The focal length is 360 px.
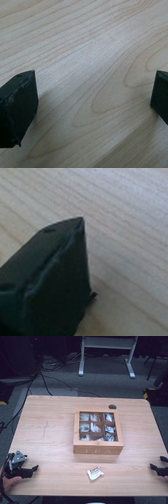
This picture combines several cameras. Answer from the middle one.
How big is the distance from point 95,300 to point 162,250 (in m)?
0.024

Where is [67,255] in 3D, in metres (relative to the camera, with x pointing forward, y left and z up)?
(0.079, 0.003, -0.001)

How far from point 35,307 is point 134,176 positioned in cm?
6.9

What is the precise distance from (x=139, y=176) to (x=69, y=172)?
25 millimetres

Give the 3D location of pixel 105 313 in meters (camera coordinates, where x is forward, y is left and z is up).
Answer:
(0.105, -0.006, -0.017)

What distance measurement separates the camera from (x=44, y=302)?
0.070m

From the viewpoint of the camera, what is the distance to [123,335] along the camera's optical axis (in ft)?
0.331

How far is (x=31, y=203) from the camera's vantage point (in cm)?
12.7

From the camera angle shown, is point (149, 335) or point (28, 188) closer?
point (149, 335)

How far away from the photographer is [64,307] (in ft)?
0.255

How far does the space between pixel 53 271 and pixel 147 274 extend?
4.1 centimetres

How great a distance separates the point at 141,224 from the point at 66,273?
0.141ft

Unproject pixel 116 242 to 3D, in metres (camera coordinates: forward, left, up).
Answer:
(0.113, -0.010, 0.003)

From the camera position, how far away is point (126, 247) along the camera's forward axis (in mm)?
111

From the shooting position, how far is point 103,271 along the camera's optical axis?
0.360ft

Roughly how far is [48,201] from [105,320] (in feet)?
0.149

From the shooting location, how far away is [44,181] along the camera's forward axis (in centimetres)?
12.9

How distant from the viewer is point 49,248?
7.7cm

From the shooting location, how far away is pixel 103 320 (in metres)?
0.104
